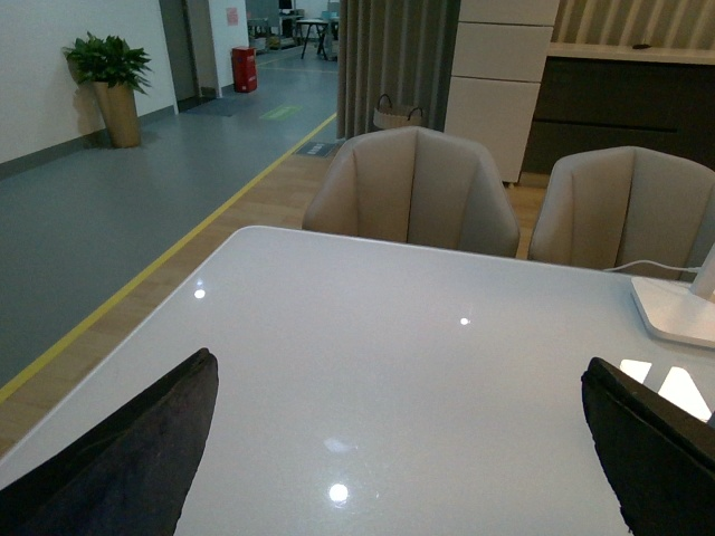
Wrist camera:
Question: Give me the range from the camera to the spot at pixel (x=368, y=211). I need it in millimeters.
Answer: 954 millimeters.

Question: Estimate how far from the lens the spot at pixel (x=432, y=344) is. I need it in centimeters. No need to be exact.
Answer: 62 centimeters.

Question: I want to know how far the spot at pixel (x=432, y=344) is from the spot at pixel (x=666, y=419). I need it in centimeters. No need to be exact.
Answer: 55 centimeters.

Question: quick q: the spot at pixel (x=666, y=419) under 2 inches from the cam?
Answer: No.

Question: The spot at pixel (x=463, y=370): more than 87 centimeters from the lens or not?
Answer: No.

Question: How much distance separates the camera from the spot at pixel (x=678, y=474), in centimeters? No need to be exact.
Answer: 7 centimeters.

